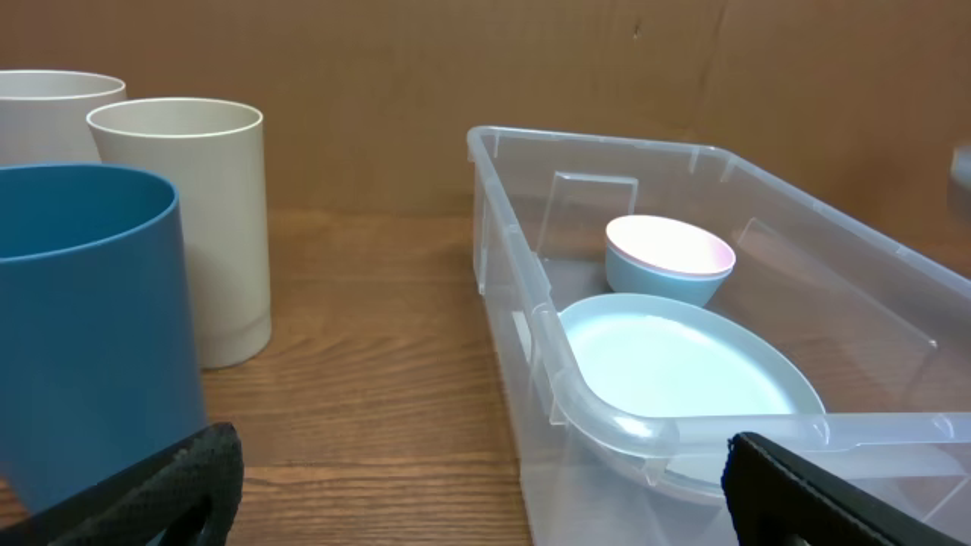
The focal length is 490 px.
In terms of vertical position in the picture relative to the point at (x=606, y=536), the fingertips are further up.
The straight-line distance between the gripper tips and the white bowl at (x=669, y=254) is 39 cm.
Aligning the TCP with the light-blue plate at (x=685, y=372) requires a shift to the right.
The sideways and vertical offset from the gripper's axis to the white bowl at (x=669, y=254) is 16 cm right and 11 cm down.
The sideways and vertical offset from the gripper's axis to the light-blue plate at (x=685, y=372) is 15 cm right and 16 cm down.
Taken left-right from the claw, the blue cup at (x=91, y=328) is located 15 cm left.
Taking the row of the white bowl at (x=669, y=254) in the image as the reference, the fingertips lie below it.
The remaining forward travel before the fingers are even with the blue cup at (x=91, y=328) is 8 cm.
